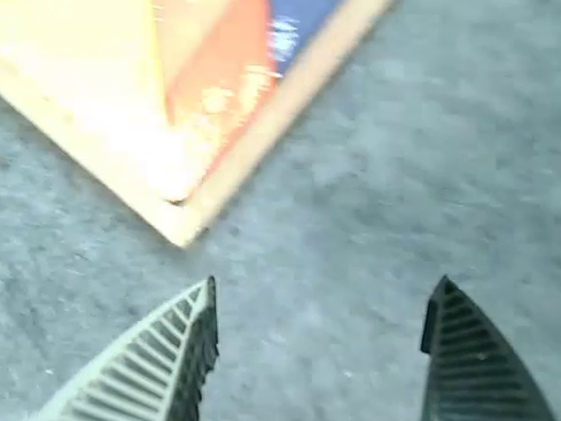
extra camera distance the point at (x=489, y=256) compared to the point at (x=181, y=367) ... 2.9 inches.
estimated depth of the tray at (x=298, y=100) ... 6.2 inches.
the point at (x=41, y=88) observed depth ... 6.3 inches.
the point at (x=447, y=40) distance from lens ... 6.2 inches.
